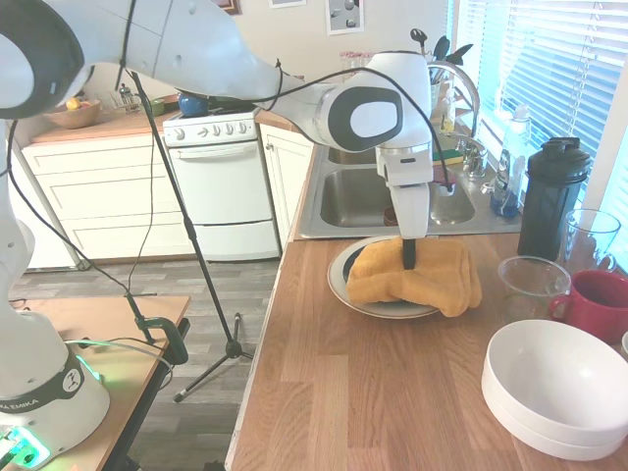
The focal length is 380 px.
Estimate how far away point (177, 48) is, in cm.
41.1
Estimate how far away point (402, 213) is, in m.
0.550
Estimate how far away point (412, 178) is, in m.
0.539
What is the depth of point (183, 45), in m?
0.411
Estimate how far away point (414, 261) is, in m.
0.676
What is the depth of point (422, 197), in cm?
54.2
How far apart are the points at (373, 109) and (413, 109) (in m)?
0.071
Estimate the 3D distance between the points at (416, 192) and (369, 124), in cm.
11.7
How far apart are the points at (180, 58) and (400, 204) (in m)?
0.334
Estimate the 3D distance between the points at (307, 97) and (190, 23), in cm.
22.9
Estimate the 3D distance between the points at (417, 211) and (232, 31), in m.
0.330
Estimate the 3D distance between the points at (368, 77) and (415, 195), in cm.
17.6
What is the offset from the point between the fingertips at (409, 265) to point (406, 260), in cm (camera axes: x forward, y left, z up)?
-1.4, 0.9, 1.0
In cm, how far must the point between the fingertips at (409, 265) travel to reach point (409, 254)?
3.0
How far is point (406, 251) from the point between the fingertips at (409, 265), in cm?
3.7
